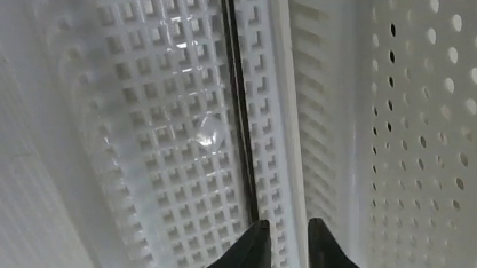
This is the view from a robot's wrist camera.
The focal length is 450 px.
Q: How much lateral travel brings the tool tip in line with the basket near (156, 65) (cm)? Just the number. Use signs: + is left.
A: 4.9
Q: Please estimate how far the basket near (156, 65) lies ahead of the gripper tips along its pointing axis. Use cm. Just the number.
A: 5.5
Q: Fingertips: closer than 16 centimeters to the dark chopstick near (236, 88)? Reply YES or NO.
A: YES
